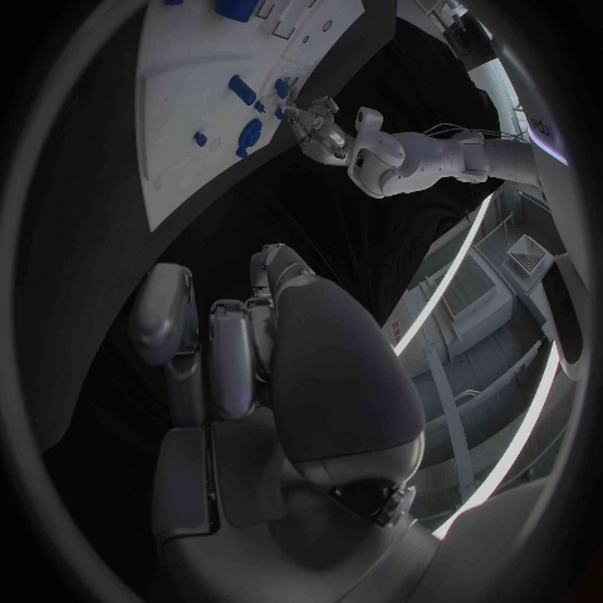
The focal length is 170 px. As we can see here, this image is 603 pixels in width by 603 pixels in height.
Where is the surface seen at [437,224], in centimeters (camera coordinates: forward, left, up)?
(99.9, -110.4, 48.0)

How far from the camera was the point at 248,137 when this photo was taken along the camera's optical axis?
0.893 ft

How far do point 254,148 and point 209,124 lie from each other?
9.88 inches

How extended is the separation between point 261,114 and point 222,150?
0.103 m

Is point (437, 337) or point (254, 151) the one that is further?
point (437, 337)

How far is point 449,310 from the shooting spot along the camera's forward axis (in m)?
1.771

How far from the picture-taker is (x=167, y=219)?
245 millimetres

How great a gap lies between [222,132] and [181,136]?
10.0 cm

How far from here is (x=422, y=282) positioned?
2209 mm

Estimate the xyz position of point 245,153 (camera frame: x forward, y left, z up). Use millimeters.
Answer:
(308, 109, 256)

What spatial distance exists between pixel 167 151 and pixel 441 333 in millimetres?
2710

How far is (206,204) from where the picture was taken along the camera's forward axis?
14.52 inches

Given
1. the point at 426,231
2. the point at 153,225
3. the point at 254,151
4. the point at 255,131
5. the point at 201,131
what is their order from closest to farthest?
the point at 201,131, the point at 153,225, the point at 255,131, the point at 254,151, the point at 426,231

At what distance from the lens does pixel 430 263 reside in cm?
218.6

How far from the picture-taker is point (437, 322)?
186.3cm

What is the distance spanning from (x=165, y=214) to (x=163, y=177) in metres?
0.078

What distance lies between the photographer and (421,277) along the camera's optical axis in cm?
222.3

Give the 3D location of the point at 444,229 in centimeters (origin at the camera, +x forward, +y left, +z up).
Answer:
(104.7, -123.1, 47.9)

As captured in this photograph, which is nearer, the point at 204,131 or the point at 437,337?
the point at 204,131

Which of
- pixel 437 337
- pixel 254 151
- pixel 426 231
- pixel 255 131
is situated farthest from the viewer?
pixel 437 337

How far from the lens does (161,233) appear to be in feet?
0.831

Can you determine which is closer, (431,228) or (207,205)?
(207,205)
